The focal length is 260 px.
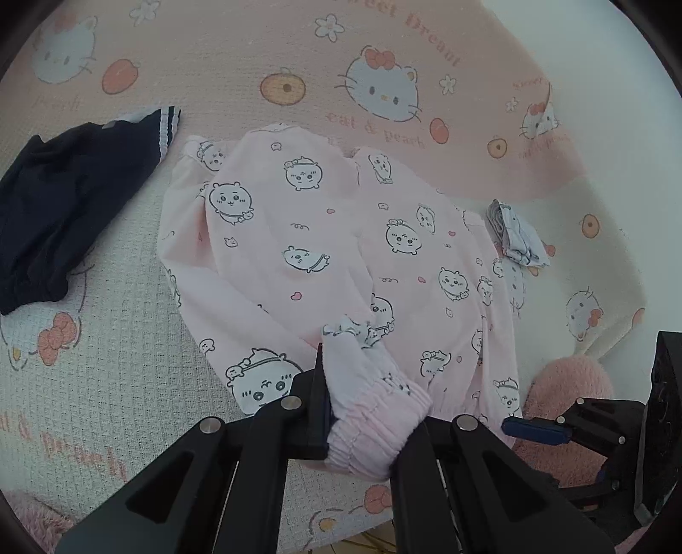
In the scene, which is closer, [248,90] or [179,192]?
[179,192]

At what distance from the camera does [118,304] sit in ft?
0.438

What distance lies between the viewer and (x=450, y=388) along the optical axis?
0.160 meters

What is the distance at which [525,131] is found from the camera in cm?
44.9

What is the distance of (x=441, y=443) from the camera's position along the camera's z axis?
0.207ft

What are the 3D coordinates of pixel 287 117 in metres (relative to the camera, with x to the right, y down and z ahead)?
(-0.061, -0.212, 0.282)

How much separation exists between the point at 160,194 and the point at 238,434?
21.0 cm

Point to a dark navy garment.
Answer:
(56, 205)

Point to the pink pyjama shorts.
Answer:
[307,239]

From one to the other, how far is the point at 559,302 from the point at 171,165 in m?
0.659

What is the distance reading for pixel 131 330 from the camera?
0.131 m

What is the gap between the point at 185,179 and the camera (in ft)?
0.632

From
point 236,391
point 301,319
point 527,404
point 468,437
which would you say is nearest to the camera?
point 468,437

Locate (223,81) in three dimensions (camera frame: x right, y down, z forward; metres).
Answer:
(-0.145, -0.262, 0.238)

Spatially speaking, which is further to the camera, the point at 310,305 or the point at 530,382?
the point at 530,382

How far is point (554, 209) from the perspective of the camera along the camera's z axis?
0.438 metres

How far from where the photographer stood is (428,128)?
0.416 meters

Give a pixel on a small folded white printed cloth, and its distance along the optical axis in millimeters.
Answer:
[518, 239], 348 millimeters

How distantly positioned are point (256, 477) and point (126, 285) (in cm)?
16.4

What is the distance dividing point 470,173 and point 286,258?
0.471 meters
